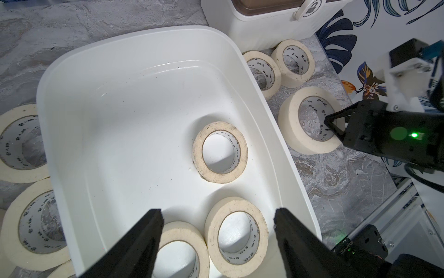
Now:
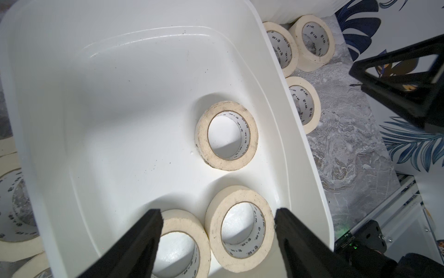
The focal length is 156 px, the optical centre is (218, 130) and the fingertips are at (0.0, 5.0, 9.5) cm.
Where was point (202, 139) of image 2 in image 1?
[197, 156]
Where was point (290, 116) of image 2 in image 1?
[273, 131]
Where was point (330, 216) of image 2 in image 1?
[316, 221]
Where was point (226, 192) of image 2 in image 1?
[222, 203]
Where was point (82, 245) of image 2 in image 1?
[98, 252]
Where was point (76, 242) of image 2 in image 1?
[93, 249]
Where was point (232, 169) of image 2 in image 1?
[225, 182]
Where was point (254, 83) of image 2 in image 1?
[242, 103]
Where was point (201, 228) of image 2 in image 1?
[200, 237]
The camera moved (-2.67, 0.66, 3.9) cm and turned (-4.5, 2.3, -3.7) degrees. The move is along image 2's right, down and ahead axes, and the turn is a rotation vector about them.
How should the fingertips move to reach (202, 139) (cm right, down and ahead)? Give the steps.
Match in image 1: (197, 156)
Lens distortion: small
Corrected for the turn = (197, 156) rotated by (4.5, -2.3, 3.7) degrees = (190, 142)
Disparity in x = 190 − 202 = -12 px
Pixels from centre = 190 − 218 = -28 px
Depth = (focal length × move right − pixels from centre × move ahead) ÷ disparity = (156 × (-2.67) − (-28) × 3.9) ÷ (-12) = (-416.52 − (-109.2)) ÷ (-12) = -307.32 ÷ (-12) = 25.6 cm
Right of the camera ≈ -2.7 cm
Down from the camera ≈ 1.3 cm
Offset = (right, down, depth) − fingertips = (-2.7, 1.3, 25.6) − (0.0, 5.0, 9.5) = (-2.7, -3.7, 16.1) cm
Between the fingers? no
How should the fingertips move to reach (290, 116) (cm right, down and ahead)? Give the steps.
Match in image 1: (273, 131)
Lens distortion: small
Corrected for the turn = (273, 131) rotated by (4.5, -2.3, 3.7) degrees = (266, 122)
Disparity in x = 266 − 290 = -24 px
Pixels from centre = 266 − 218 = 48 px
Depth = (focal length × move right − pixels from centre × move ahead) ÷ disparity = (156 × (-2.67) − 48 × 3.9) ÷ (-24) = (-416.52 − 187.2) ÷ (-24) = -603.72 ÷ (-24) = 25.2 cm
Right of the camera = (x − centre x) × depth ÷ focal length = (290 − 218) × 25.2 ÷ 156 = 11.6 cm
Down from the camera = (y − centre y) × depth ÷ focal length = (116 − 130) × 25.2 ÷ 156 = -2.3 cm
Offset = (right, down, depth) − fingertips = (11.6, -2.3, 25.2) − (0.0, 5.0, 9.5) = (11.6, -7.3, 15.7) cm
Between the fingers? no
